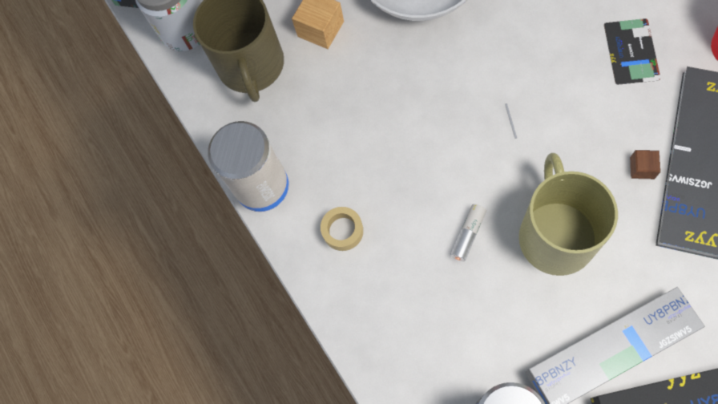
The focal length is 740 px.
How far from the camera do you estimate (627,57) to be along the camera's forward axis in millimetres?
898

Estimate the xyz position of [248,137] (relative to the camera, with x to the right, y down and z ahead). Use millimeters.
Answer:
(-117, -68, 778)

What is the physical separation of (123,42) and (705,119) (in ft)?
4.372

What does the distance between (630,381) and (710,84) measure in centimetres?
35.8

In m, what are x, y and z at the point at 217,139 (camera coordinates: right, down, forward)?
(-0.150, -0.067, 0.780)

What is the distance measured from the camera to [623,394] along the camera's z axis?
742 millimetres

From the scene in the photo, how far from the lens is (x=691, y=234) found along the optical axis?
0.808m

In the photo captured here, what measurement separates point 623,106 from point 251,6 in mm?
462

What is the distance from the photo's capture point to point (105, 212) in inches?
63.17

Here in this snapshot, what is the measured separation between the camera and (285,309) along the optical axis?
4.922ft

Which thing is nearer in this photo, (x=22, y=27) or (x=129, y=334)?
(x=129, y=334)

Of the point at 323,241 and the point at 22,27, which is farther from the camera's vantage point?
the point at 22,27

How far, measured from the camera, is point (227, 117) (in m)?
0.924

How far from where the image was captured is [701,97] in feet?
2.812

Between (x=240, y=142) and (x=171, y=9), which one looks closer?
(x=240, y=142)

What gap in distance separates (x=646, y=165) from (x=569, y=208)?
9.6 cm

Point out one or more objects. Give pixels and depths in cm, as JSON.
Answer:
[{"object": "battery", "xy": [468, 232], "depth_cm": 83.0}, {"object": "cube", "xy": [645, 164], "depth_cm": 82.7}, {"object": "mug", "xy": [235, 34], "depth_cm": 95.1}, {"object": "can", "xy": [248, 166], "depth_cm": 76.7}]

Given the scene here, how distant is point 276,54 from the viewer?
2.966ft
